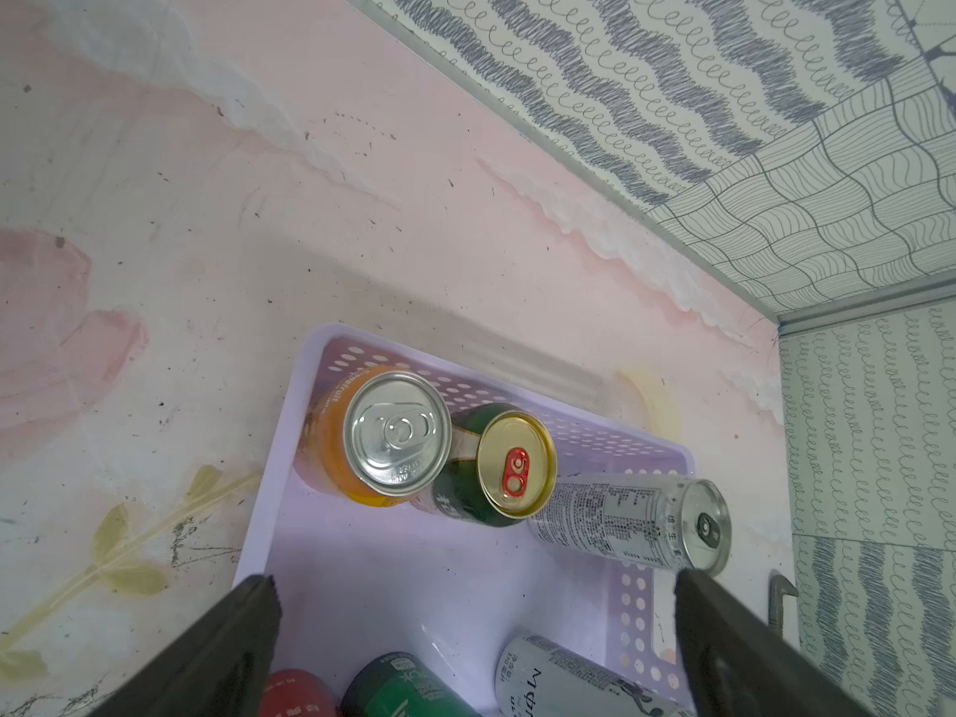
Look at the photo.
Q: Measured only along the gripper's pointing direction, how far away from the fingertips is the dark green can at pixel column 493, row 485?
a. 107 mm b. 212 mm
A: a. 107 mm
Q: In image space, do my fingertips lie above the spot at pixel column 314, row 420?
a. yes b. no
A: b. no
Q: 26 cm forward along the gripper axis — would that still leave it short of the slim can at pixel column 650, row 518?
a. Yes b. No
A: b. No
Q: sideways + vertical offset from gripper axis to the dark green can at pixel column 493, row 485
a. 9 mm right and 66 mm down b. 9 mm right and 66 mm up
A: a. 9 mm right and 66 mm down
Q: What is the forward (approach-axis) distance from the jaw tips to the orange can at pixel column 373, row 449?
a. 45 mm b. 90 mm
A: b. 90 mm
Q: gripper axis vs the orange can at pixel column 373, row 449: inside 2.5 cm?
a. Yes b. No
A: b. No
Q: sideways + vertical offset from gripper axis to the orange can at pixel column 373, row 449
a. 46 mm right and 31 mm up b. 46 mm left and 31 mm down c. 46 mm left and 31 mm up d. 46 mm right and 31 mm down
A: b. 46 mm left and 31 mm down
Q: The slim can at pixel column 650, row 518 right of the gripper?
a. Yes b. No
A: a. Yes
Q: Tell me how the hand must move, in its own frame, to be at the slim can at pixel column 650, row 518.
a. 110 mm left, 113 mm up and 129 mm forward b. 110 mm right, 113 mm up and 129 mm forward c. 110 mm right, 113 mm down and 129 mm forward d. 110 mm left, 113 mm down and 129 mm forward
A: c. 110 mm right, 113 mm down and 129 mm forward
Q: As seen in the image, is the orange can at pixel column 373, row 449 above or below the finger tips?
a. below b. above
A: b. above
